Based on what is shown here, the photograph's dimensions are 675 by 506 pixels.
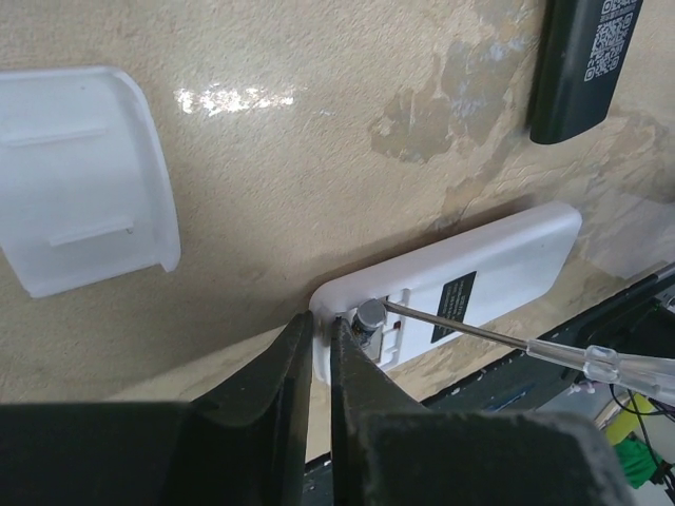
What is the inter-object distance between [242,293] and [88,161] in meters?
0.06

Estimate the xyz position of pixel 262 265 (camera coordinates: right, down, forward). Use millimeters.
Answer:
(-26, 3, 131)

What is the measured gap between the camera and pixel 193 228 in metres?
0.11

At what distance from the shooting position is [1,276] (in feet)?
0.30

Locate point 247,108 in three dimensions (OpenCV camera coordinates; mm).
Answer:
(-24, -37, 101)

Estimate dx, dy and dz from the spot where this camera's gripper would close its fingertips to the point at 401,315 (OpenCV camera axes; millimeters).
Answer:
(30, -2, 8)

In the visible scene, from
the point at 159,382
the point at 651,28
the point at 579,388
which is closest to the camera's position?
the point at 159,382

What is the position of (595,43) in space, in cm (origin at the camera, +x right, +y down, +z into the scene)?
(8.4, -7.1, 13.6)

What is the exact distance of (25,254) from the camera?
0.294 feet

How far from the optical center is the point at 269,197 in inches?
4.67

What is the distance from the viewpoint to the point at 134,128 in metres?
0.09

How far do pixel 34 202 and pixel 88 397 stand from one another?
0.218 feet

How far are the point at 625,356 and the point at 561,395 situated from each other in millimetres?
396

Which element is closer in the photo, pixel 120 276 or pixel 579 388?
pixel 120 276

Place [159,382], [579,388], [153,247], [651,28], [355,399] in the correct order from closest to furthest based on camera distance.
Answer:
[355,399], [153,247], [159,382], [651,28], [579,388]

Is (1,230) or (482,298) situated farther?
(482,298)

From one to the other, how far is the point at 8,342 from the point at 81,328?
0.01 m

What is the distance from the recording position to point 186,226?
0.11 metres

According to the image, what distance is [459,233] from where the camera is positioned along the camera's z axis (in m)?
0.18

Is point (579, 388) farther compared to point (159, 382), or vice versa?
point (579, 388)

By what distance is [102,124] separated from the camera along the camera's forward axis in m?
0.08

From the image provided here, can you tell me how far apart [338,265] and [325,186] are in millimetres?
34

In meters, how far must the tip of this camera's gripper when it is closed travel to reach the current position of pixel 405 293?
0.03

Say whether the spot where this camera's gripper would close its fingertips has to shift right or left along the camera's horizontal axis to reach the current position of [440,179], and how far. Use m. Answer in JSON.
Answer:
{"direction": "right", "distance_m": 0.044}

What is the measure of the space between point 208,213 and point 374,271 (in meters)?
0.06

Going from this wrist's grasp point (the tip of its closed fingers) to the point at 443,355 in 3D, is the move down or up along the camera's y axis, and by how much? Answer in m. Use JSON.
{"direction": "down", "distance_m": 0.035}

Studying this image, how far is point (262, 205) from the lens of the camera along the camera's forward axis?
11.9 centimetres
